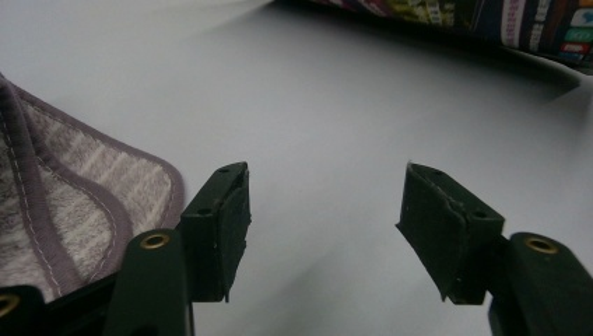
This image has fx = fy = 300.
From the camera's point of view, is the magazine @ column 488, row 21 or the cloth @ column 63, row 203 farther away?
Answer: magazine
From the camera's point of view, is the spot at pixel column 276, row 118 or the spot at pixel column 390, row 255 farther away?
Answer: spot at pixel column 276, row 118
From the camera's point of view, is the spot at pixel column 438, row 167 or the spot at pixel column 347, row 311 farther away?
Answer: spot at pixel column 438, row 167
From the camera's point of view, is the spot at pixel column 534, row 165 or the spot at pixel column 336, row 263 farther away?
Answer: spot at pixel column 534, row 165
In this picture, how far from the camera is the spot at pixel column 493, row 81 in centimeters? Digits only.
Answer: 22.8
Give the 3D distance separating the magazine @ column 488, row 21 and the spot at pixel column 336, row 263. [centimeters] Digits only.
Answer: 19.5
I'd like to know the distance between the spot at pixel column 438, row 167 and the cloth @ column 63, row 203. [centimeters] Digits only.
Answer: 19.4
